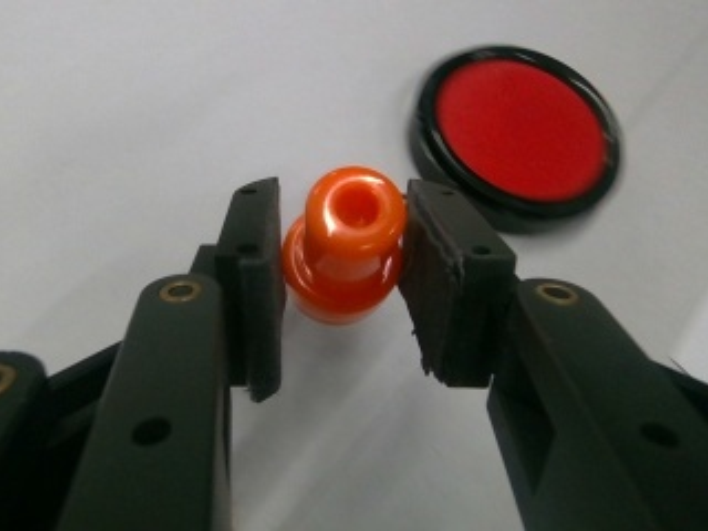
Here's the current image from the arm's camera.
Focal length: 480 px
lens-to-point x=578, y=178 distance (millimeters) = 154
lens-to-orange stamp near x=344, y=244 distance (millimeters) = 88
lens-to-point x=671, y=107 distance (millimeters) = 192
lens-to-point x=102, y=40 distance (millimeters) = 155
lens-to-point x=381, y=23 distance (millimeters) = 182
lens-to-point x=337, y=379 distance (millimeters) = 127
